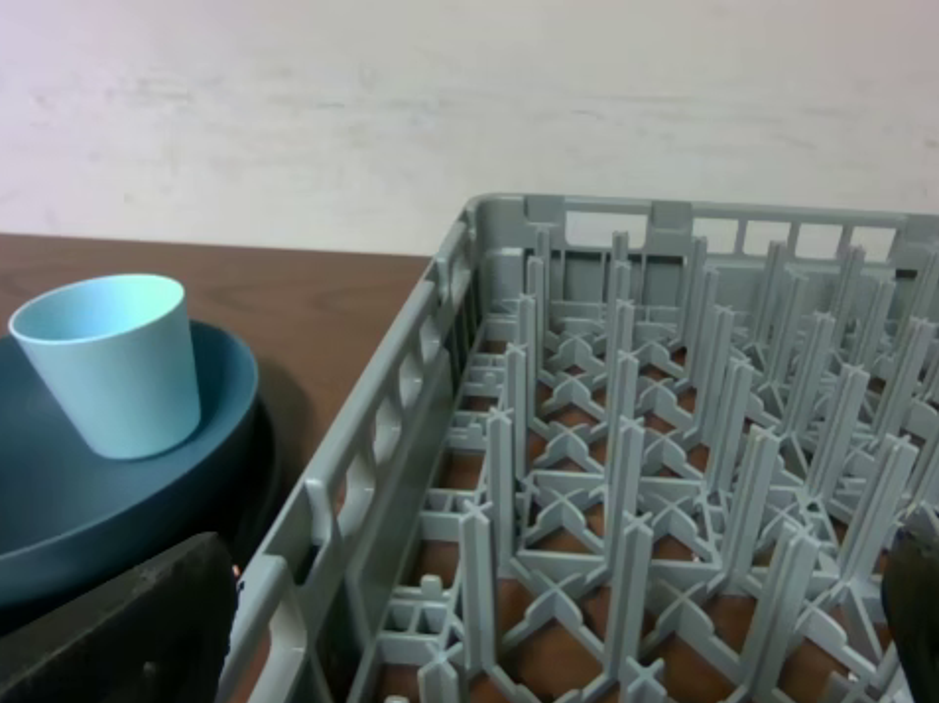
the big blue plate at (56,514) depth estimate: 314 millimetres
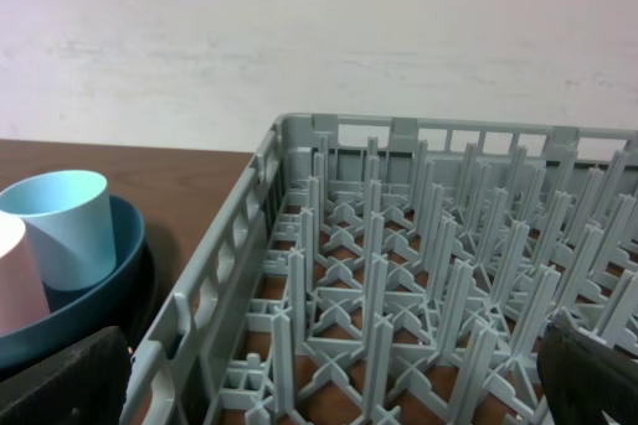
the big blue plate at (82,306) depth estimate: 273 millimetres
